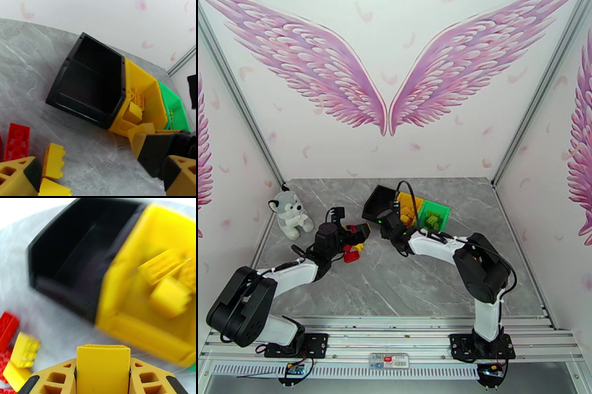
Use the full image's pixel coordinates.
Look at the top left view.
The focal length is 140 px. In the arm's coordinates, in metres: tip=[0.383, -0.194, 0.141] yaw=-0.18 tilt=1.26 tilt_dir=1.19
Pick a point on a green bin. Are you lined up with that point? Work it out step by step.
Green bin: pixel (175, 108)
Going straight down, the gripper lands at: (60, 178)
Error right in the image ≈ 0.322 m
Error up in the image ≈ 0.221 m
Image right, in the arm's axes = (cos(yaw), sin(yaw)) = (cos(-0.18), sin(-0.18)) = (0.984, -0.179)
Image up, in the arm's axes = (-sin(yaw), cos(yaw)) = (0.179, 0.984)
Move = error right × image right + error up × image up = 0.322 × (0.984, -0.179) + 0.221 × (0.179, 0.984) = (0.356, 0.160) m
Target = tip + move = (0.383, -0.194) + (0.356, 0.160) = (0.739, -0.034) m
Length of the move = √(0.356² + 0.160²) = 0.390 m
Lined up (within 0.02 m)? 0.390 ≥ 0.02, so no
